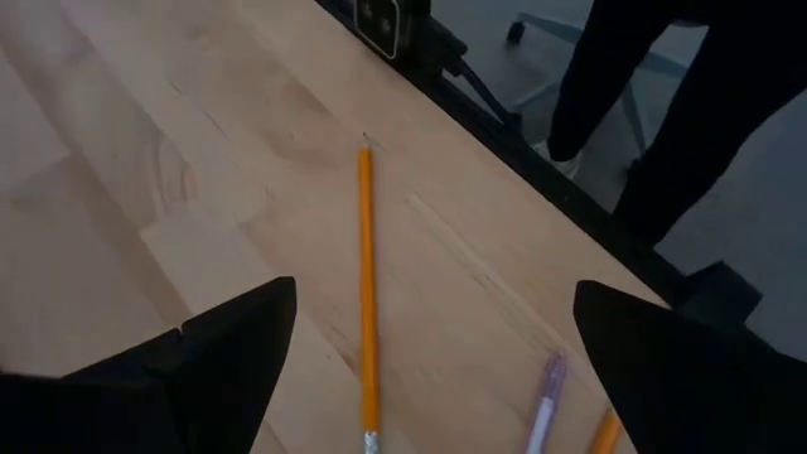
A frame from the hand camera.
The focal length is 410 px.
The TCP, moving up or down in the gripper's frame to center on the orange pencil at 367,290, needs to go 5 centimetres down.
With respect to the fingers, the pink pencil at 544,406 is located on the right.
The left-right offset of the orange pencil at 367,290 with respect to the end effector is 3 centimetres to the left.
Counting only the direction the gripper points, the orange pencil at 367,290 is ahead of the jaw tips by 10 centimetres.
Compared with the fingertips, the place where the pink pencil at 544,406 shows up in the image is lower.
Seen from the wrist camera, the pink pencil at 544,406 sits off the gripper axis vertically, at 10 centimetres down.
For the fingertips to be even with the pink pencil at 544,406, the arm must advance 6 centimetres.
